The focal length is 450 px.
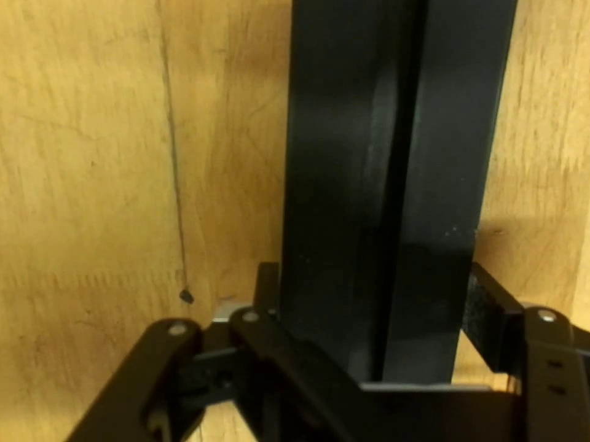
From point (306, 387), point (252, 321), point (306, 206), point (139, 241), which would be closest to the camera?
point (306, 387)

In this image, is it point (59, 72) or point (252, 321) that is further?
point (59, 72)

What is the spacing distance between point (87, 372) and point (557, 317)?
0.574 feet

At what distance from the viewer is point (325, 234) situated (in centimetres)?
14.3

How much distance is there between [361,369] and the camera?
16.3cm

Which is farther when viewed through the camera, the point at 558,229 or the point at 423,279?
the point at 558,229

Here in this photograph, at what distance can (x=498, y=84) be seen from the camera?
0.430 feet

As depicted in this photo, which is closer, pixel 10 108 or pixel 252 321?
pixel 252 321

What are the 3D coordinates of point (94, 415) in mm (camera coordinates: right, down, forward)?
(-38, 37, 84)

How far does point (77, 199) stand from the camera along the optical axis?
167mm

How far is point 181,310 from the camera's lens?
0.180 metres

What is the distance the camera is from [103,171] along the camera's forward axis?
0.541ft

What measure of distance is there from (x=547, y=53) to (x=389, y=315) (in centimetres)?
10.4

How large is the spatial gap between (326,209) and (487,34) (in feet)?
0.219

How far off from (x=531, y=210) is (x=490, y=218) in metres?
0.015

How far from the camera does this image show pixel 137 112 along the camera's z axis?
0.522 feet

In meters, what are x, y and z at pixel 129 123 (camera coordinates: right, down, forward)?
(-0.059, -0.035, 0.160)

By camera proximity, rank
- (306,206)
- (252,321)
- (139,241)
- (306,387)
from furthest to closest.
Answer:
(139,241) > (306,206) > (252,321) > (306,387)

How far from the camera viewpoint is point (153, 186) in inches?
6.56

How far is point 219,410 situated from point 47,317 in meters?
0.082

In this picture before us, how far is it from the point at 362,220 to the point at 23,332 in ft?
0.475

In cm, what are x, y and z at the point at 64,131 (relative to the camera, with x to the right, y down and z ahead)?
(-8.3, -3.2, 16.1)

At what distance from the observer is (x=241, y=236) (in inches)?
6.78
